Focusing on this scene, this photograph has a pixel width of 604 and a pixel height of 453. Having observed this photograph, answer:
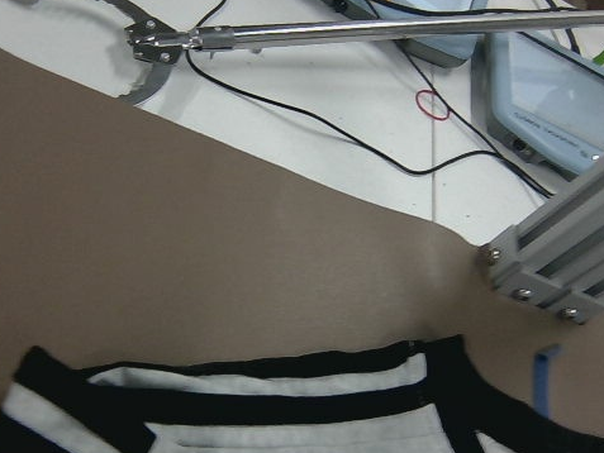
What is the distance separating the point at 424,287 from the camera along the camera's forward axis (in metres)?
0.313

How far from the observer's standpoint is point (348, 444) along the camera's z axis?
242 millimetres

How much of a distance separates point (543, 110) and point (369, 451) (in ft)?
1.724

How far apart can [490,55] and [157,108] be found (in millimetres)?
413

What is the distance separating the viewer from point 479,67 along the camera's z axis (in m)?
0.707

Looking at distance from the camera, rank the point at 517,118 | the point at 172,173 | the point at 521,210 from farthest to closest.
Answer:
the point at 517,118 > the point at 521,210 > the point at 172,173

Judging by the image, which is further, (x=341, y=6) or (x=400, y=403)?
(x=341, y=6)

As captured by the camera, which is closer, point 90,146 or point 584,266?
point 90,146

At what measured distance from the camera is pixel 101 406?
7.55 inches

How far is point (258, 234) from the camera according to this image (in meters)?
0.286

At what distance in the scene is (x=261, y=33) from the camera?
0.502 m

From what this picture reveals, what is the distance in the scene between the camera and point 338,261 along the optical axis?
0.979 feet

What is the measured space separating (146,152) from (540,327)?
0.232 meters

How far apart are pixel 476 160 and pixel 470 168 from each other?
1.9cm

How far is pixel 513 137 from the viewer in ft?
2.041

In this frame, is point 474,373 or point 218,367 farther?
point 474,373

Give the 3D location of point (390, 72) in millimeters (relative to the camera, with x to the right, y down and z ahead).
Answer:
(92, -160, 622)

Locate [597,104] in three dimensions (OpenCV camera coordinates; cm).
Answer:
(35.3, -14.6, 72.1)

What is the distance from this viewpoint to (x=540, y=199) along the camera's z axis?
0.606 meters

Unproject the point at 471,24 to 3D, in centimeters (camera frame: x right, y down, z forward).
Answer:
(17.6, -20.9, 62.3)

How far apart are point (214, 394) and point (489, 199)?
1.359 feet

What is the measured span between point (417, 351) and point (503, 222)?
0.317m

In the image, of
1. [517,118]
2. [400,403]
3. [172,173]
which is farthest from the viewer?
[517,118]
